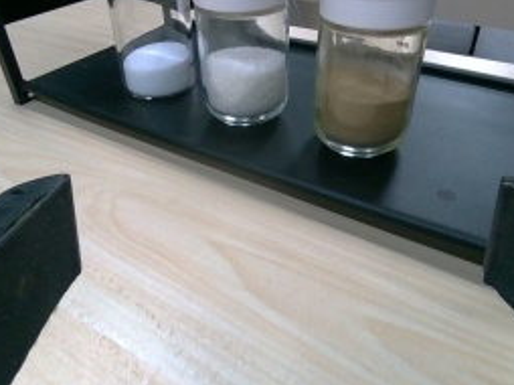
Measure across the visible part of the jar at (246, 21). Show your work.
Physical span ≈ 5.4 cm
Endpoints: (197, 21), (286, 21)
Apparent span = 286 - 197 = 89 px
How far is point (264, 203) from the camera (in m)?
0.256
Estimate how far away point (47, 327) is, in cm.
19.1
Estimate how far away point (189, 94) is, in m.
0.352
